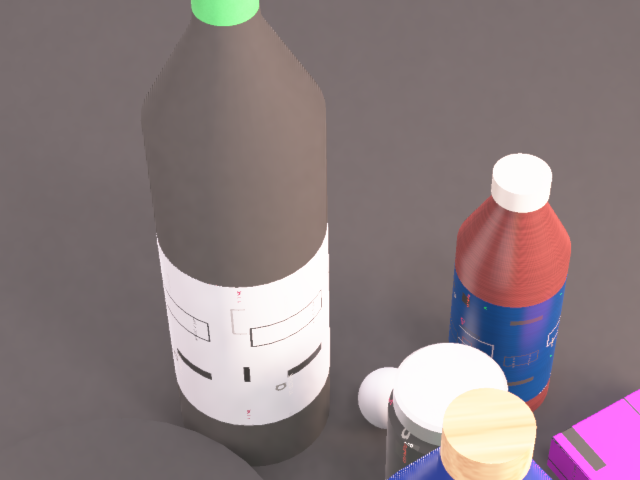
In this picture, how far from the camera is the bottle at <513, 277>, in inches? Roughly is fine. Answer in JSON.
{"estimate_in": 30}
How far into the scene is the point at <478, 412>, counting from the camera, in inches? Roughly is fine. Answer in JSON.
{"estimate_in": 19}
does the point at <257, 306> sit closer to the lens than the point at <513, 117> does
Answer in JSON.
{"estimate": true}
